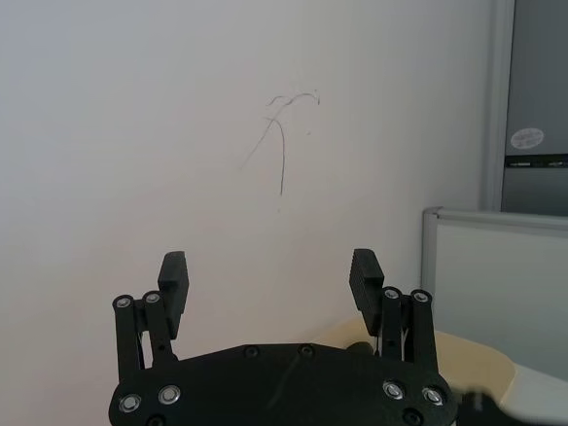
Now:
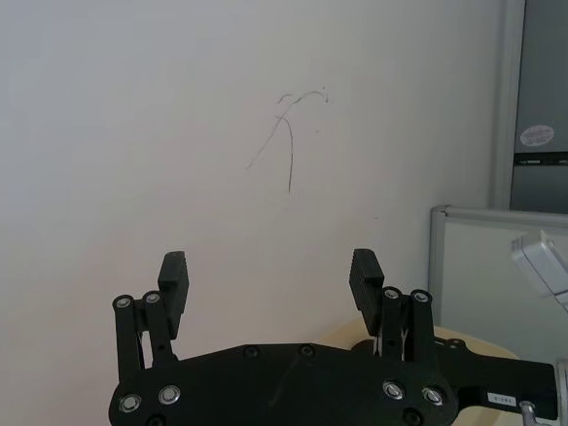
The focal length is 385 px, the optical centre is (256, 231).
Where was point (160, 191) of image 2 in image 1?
[151, 192]
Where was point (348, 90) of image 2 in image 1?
[340, 92]
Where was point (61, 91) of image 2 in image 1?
[50, 91]
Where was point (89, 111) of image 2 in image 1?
[79, 111]
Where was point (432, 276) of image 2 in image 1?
[424, 277]
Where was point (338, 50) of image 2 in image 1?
[330, 52]
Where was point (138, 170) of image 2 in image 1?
[129, 171]
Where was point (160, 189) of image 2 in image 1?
[151, 190]
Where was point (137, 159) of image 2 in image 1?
[128, 161]
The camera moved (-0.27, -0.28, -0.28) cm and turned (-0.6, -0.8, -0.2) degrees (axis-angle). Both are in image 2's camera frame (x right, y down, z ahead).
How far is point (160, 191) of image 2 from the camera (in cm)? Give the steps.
In image 1: (151, 192)
Lens distortion: small
Corrected for the turn = (151, 192) rotated by (0.6, 0.8, 0.2) degrees = (157, 188)
Shift in x = 157 - 160 = -3 px, too small to triangulate
Depth by eye ~ 43.3 cm
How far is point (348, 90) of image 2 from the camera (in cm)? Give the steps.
In image 1: (340, 92)
Lens distortion: small
Corrected for the turn = (340, 92) rotated by (0.6, 0.8, 0.2) degrees = (346, 87)
Shift in y = 87 - 90 = -3 px, too small to triangulate
Depth by eye ~ 59.2 cm
